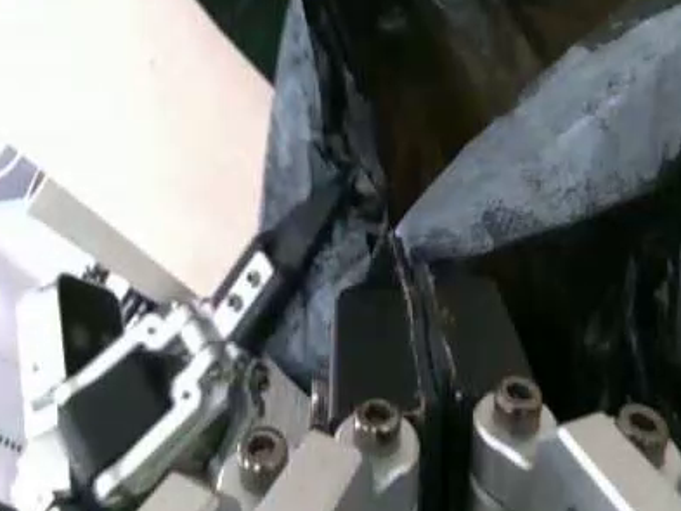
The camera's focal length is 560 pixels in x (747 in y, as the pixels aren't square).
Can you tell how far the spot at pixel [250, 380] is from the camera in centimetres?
approximately 21.8 centimetres

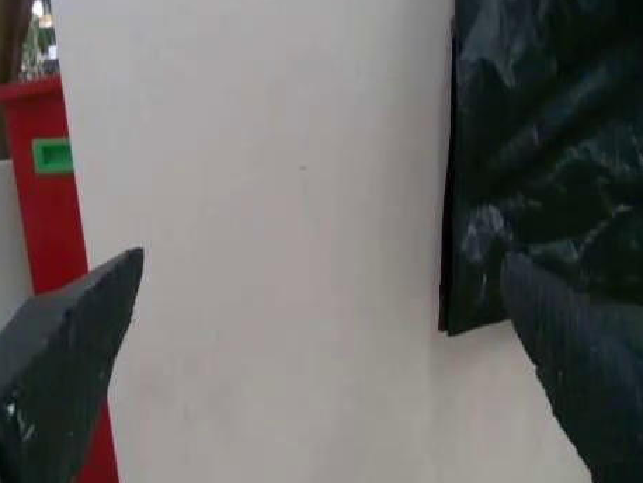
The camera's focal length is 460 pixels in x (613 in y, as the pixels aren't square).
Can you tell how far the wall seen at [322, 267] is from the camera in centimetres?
approximately 55.4 centimetres

